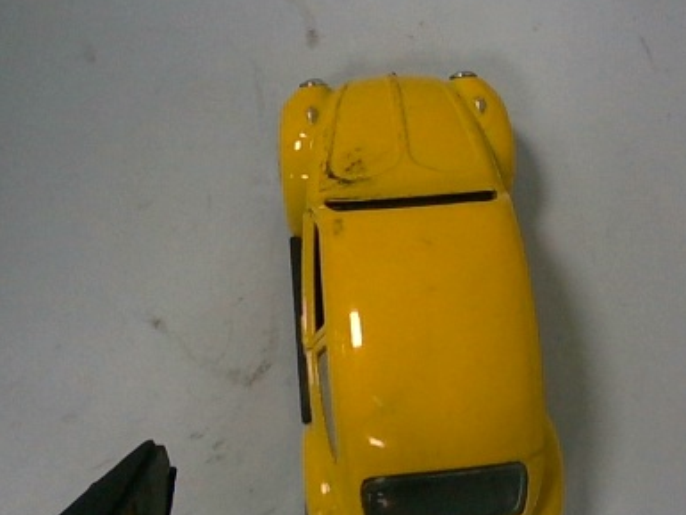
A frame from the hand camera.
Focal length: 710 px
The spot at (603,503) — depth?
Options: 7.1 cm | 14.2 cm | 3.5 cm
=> 14.2 cm
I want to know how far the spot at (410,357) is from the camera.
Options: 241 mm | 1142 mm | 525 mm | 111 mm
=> 111 mm
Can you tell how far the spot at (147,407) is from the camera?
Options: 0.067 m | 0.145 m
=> 0.145 m
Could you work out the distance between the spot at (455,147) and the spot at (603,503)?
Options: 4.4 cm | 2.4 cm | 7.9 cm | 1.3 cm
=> 7.9 cm
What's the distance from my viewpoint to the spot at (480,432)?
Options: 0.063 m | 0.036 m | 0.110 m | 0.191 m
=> 0.110 m
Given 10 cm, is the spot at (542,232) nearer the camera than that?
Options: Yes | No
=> No
